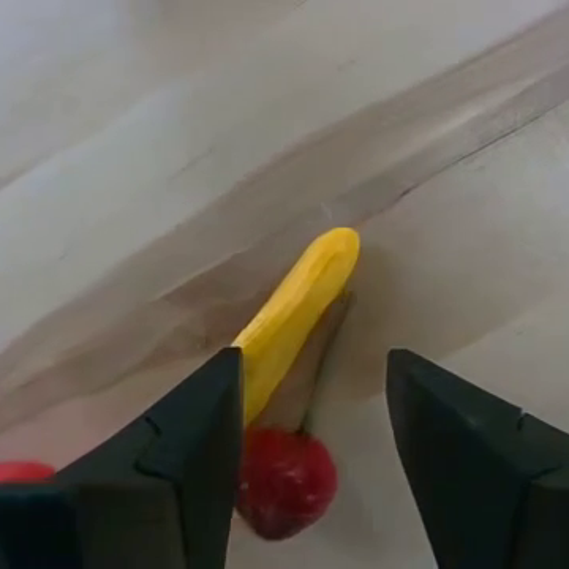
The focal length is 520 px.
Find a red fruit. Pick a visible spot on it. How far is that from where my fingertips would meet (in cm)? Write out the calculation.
Where the fingertips would meet: at (329, 369), depth ~ 10.9 cm
Red fruit: at (286, 471), depth ~ 10.4 cm
Forward = object depth - fingertip depth = 10.4 - 10.9 = -0.5 cm
Right of the fingertips ~ -0.9 cm
Down from the fingertips ~ 2.0 cm
Straight-line distance = sqrt(forward**2 + right**2 + down**2) = sqrt((-0.5)**2 + (-0.9)**2 + 2.0**2) = 2.2 cm
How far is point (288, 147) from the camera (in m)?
0.121
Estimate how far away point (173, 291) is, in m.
0.123
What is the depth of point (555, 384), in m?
0.114
